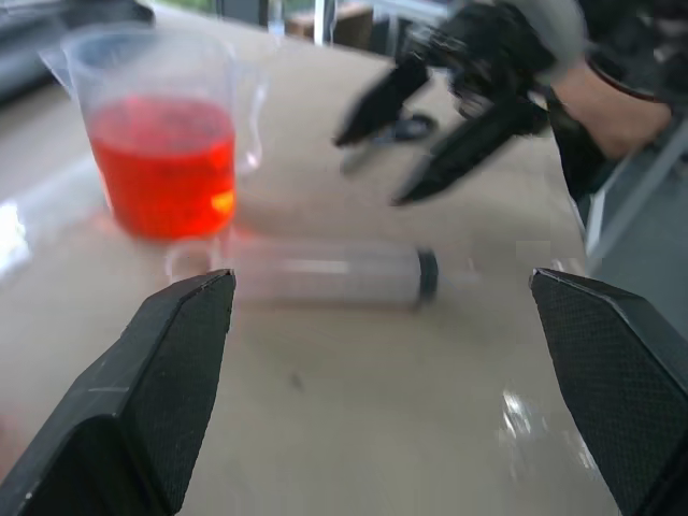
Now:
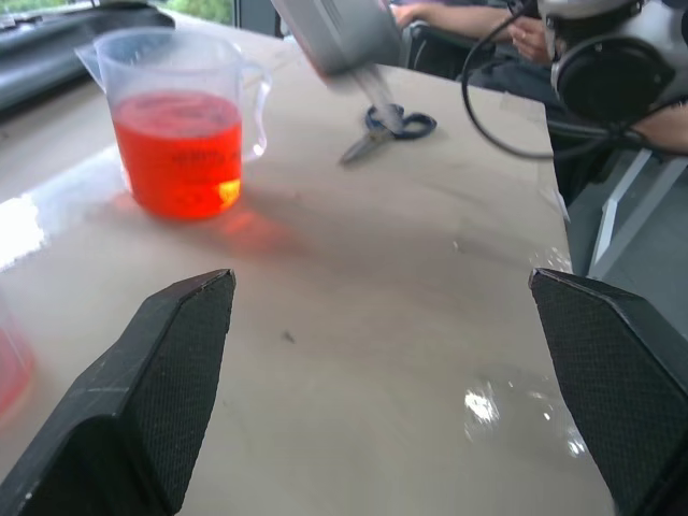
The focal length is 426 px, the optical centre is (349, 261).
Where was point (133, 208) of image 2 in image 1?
[115, 229]
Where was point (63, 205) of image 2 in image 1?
[35, 227]
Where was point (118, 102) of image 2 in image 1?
[94, 112]
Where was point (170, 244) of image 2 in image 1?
[157, 270]
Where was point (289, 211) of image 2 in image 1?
[288, 226]
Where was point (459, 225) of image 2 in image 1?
[471, 237]
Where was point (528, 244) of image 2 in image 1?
[545, 256]
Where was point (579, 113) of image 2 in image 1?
moved
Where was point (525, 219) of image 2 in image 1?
[539, 228]
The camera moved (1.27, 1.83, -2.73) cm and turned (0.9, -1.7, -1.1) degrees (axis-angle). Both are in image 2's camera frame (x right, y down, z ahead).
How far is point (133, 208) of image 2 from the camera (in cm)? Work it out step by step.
In image 1: (115, 229)
Lens distortion: small
Corrected for the turn = (115, 229) rotated by (-0.9, 1.7, 1.1) degrees = (132, 232)
Shift in y = 232 - 208 = 24 px
Pixels from centre = 232 - 261 = -29 px
Depth = (focal length × move down - pixels from centre × move ahead) / shift = (426 × 1.83 - (-29) × (-2.73)) / 24 = (779.58 - 79.17) / 24 = 700.41 / 24 = 29.2 cm
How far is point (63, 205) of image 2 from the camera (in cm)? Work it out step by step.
In image 1: (35, 227)
Lens distortion: too large to triangulate
Estimated depth ≈ 29.2 cm
